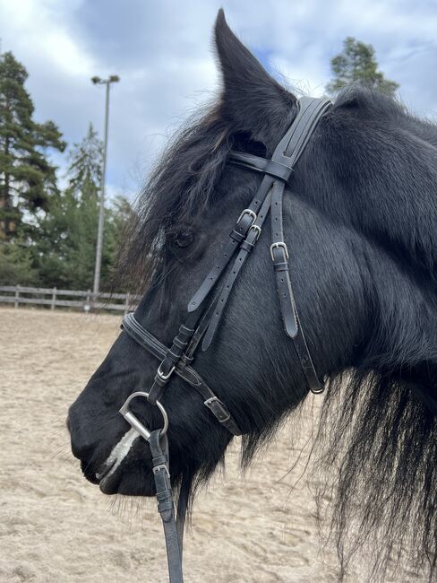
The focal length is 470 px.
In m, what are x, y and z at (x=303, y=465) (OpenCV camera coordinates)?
(0.96, 1.98, 5.28)

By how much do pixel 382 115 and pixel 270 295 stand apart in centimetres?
86

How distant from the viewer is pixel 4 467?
4.44 m

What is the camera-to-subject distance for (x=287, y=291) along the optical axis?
1.47 m

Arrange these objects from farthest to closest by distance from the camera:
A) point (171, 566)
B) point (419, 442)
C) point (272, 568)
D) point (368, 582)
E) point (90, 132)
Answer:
point (90, 132), point (272, 568), point (368, 582), point (419, 442), point (171, 566)

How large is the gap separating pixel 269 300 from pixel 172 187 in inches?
20.8

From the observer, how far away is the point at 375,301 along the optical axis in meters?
1.57

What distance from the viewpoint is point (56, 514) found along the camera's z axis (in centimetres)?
366

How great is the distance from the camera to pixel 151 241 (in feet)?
5.49

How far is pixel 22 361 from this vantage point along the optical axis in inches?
370

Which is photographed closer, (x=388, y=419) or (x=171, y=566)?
(x=171, y=566)

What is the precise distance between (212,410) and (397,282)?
2.47 feet

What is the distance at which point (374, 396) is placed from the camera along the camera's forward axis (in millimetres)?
1907

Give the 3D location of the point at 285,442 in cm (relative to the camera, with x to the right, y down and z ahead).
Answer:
(85, 192, 591)

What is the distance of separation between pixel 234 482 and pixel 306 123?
3.79 m

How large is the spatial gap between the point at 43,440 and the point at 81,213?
87.6ft

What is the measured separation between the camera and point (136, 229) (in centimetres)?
176

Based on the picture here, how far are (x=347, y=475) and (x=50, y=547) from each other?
7.43 ft

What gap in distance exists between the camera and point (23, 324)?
53.5ft

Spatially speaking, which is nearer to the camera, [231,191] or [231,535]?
[231,191]

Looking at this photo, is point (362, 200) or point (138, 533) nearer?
point (362, 200)

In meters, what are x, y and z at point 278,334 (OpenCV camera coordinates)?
(0.19, 0.14, 1.51)

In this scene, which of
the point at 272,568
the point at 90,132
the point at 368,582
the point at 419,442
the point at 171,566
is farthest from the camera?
the point at 90,132
